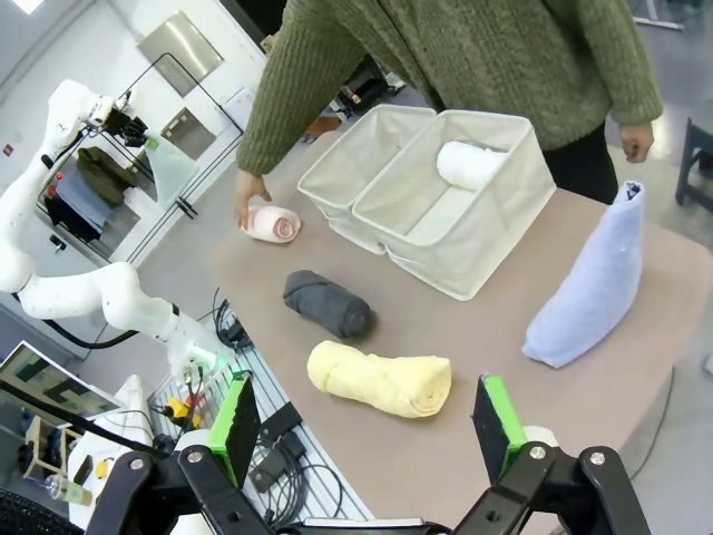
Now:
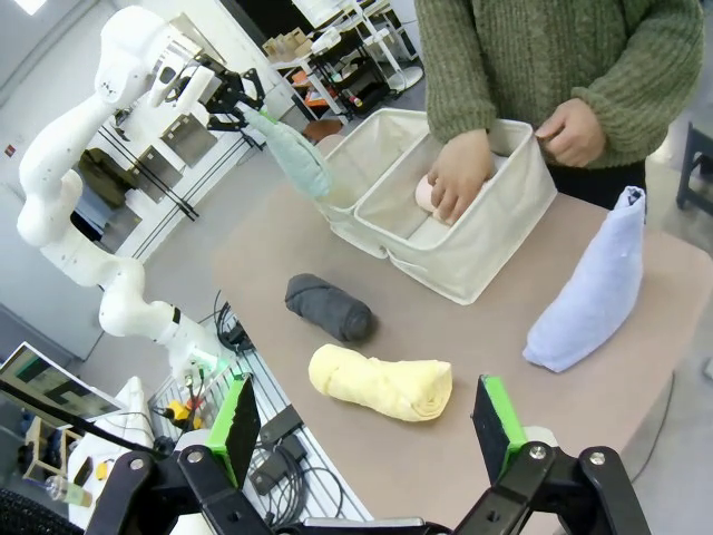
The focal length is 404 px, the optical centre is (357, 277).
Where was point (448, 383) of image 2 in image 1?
[447, 379]
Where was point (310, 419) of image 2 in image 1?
[309, 416]
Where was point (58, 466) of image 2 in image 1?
[58, 465]
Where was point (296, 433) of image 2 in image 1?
[296, 430]
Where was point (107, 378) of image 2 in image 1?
[106, 376]
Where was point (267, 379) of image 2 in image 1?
[267, 377]
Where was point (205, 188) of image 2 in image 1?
[203, 186]
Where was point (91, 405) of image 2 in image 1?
[91, 403]
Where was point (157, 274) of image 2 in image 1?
[157, 272]
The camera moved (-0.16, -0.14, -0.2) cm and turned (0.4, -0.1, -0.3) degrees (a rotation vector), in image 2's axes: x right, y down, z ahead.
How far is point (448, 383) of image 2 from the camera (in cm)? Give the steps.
In image 1: (447, 379)
Lens distortion: small
With the camera's turn undone = (447, 379) rotated by (-0.4, 0.1, 0.3) degrees = (447, 383)
Shift in x = 447 − 448 = -1 px, too small to triangulate
Depth ≈ 52.6 cm
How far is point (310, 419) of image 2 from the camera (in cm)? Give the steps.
In image 1: (309, 416)
Lens distortion: small
With the camera's turn undone = (309, 416) rotated by (-0.4, 0.1, 0.3) degrees = (309, 419)
Shift in x = 309 − 310 = -1 px, too small to triangulate
Depth ≈ 66.2 cm
